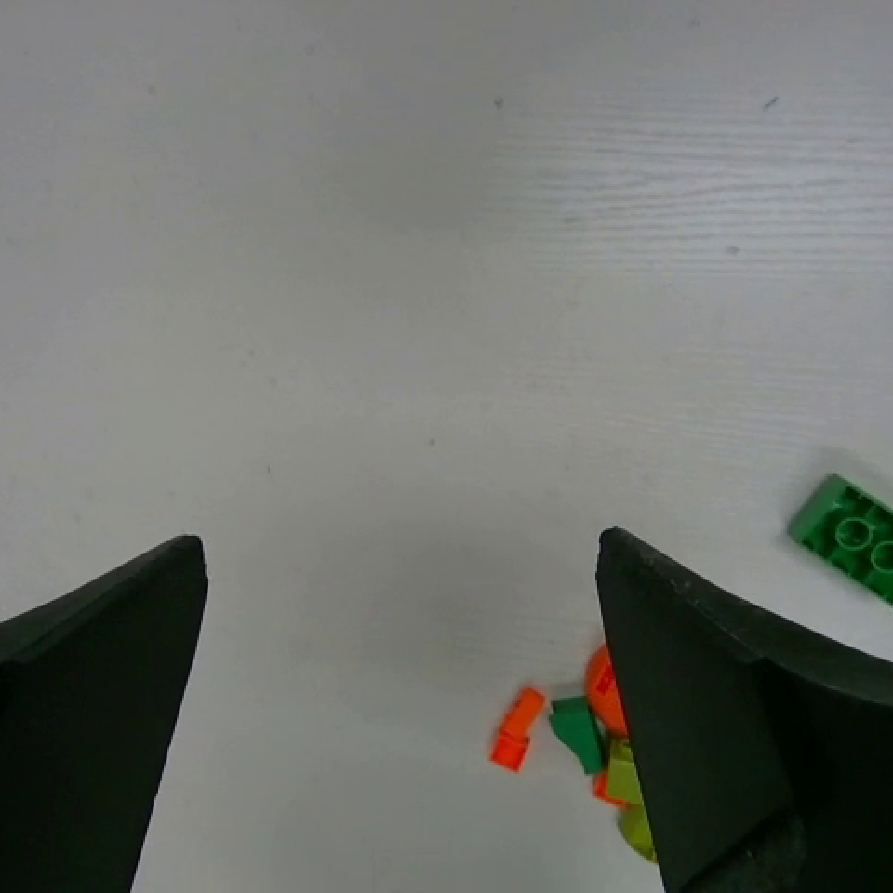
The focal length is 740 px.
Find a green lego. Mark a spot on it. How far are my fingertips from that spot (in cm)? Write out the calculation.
Where the fingertips would meet: pixel (400, 547), depth ≈ 14.9 cm
Green lego: pixel (862, 538), depth ≈ 29.0 cm
Ahead = object depth − fingertip depth = 29.0 − 14.9 = 14.1 cm
Right of the fingertips ≈ 17.9 cm
Down from the fingertips ≈ 1.5 cm
Total distance = √(ahead² + right² + down²) = √(14.1² + 17.9² + 1.5²) = 22.8 cm
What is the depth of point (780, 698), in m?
0.072
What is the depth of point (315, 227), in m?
0.346
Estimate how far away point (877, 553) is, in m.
0.290
